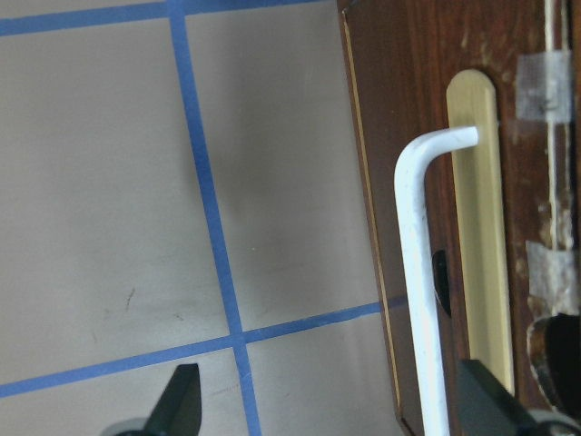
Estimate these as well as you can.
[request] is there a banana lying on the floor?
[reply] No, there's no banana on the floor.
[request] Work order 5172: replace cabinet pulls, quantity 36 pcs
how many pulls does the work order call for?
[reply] The work order calls for 36 pcs.
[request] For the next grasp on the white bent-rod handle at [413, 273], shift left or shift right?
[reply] Right, I think.
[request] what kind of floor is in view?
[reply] It's a floor of pale grey tiles.
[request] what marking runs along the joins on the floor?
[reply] Blue lines run along the joins and cross each other in a grid.
